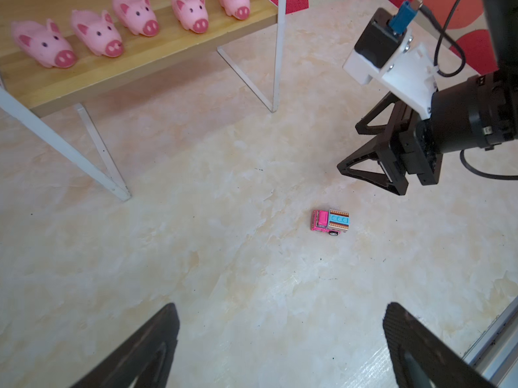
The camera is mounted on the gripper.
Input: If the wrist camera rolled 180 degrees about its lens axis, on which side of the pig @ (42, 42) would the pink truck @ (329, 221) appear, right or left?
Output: left
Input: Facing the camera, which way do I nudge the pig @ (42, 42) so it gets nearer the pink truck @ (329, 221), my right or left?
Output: left
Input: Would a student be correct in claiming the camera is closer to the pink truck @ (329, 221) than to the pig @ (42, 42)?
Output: no
